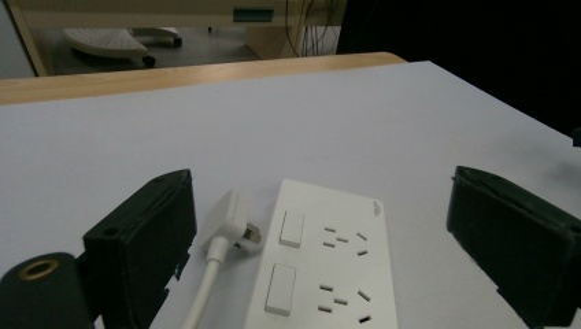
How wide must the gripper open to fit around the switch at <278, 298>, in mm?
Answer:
13
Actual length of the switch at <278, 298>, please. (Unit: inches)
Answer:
1.1
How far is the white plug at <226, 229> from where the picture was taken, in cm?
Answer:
18.6
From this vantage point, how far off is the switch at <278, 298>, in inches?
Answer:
6.5
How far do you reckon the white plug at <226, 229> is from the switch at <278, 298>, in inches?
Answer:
2.0
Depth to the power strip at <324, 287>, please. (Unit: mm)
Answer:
178
